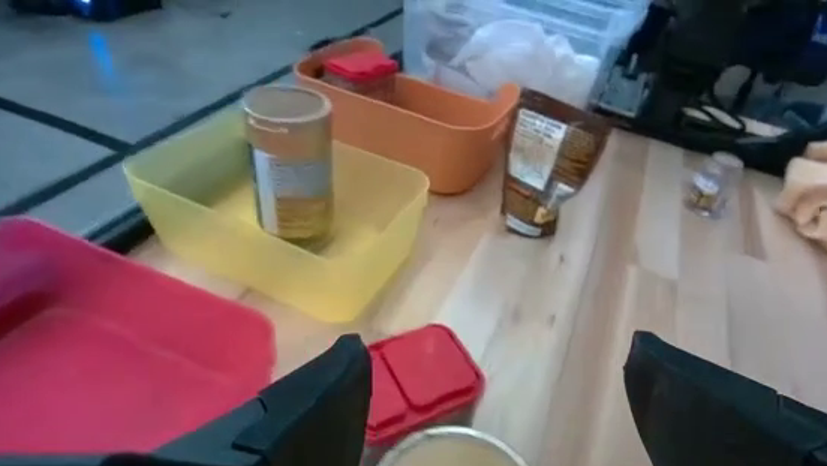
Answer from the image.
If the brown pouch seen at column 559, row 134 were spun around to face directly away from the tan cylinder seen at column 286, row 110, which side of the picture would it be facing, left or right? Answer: right
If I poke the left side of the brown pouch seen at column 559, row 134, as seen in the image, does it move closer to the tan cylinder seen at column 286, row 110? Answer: no
